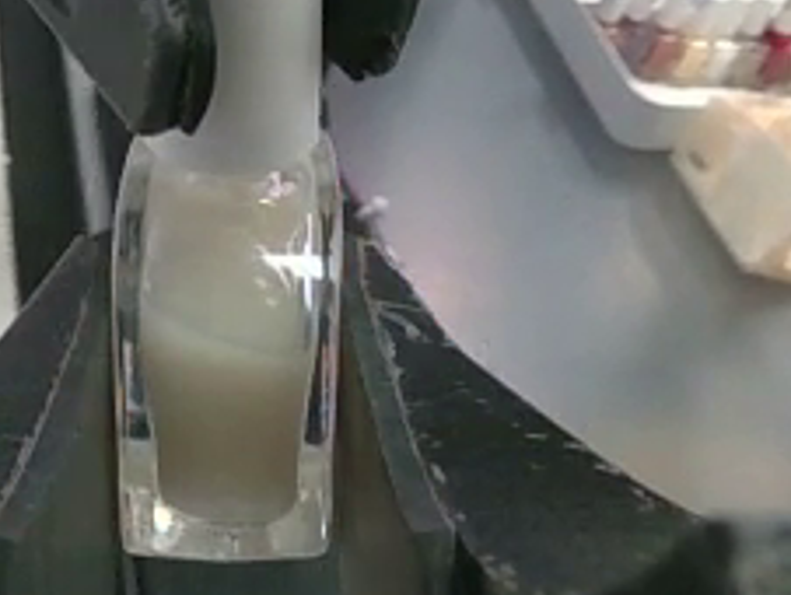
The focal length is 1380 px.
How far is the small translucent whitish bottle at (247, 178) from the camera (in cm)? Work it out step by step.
Physical size ≈ 1.9 cm
Opposite edges: (124, 178), (334, 178)
Apparent size = 334 - 124 = 210 px
Depth = focal length * physical size / apparent size = 1380 * 1.9 / 210 = 12.5 cm
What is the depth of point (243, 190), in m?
0.120
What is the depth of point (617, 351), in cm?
68.6
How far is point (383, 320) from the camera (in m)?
0.120
